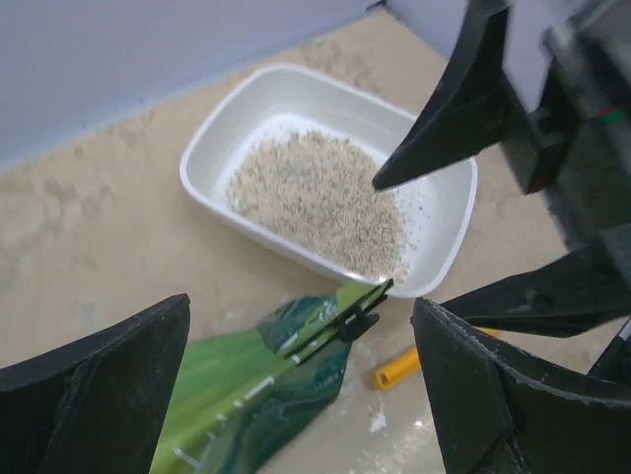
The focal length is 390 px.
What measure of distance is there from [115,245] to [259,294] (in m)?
0.20

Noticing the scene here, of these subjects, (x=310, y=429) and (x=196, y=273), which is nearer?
(x=310, y=429)

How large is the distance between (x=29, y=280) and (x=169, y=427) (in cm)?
34.8

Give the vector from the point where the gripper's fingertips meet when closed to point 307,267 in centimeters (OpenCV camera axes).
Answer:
(-1.1, 1.1, 35.4)

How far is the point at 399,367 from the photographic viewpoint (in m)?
0.45

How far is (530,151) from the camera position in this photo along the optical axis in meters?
0.18

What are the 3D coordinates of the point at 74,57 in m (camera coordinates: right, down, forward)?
(-0.328, -0.242, 0.504)

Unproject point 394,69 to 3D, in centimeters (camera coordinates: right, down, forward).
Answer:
(13.8, -32.1, 72.1)

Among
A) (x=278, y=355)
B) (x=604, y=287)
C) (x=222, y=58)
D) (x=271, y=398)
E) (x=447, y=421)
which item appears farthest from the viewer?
(x=222, y=58)

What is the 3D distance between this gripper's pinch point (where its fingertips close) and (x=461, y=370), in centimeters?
6.7

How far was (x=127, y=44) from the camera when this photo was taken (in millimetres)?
536

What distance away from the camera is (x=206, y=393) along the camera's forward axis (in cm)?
27.4

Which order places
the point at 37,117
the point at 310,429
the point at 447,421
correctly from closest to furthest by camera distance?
the point at 447,421 < the point at 310,429 < the point at 37,117

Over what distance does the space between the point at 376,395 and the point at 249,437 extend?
18.6cm

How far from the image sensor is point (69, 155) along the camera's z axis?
1.781ft

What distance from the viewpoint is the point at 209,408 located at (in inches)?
9.59

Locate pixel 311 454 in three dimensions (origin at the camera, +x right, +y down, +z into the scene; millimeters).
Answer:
(-12, 235, 418)

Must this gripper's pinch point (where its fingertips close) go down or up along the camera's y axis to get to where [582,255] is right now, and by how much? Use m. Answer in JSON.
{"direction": "up", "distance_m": 0.019}

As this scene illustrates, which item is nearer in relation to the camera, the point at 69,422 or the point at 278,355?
the point at 69,422

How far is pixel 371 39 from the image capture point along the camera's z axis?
2.465 ft

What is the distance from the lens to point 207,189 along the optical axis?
52.6 centimetres

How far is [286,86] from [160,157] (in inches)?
8.57

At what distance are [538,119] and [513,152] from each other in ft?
0.12

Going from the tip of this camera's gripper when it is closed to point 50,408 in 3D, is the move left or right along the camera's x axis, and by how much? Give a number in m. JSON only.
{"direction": "left", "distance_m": 0.042}

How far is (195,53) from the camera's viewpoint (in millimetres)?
620

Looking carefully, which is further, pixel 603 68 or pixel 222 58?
pixel 222 58

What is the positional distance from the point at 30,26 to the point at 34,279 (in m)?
0.30
